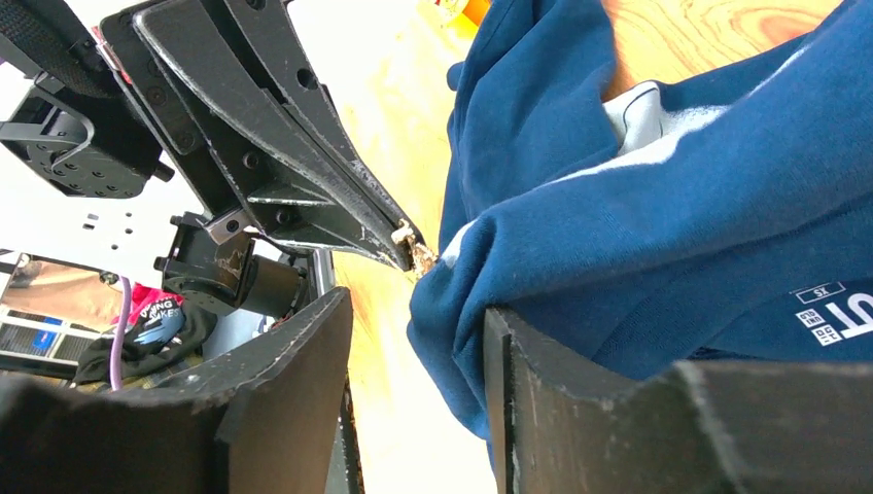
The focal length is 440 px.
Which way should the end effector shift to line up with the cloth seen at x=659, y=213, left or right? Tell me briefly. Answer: To center on the cloth seen at x=659, y=213, the arm must translate right.
